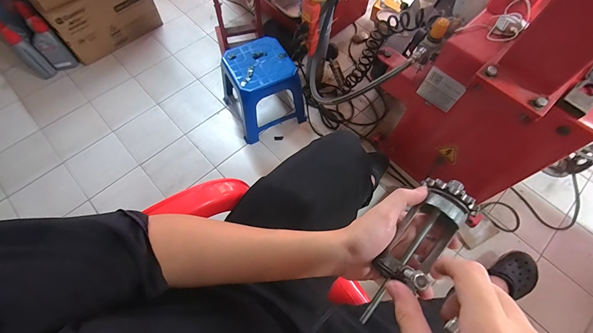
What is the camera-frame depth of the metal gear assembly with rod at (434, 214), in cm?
28.6
